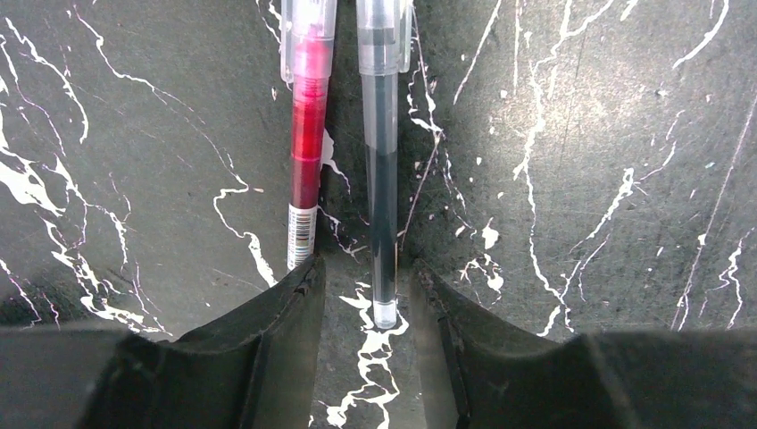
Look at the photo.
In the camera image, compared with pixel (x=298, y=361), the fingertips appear higher.
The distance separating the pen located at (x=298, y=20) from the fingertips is 8.6 centimetres.
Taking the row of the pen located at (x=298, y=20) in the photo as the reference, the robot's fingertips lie below it.
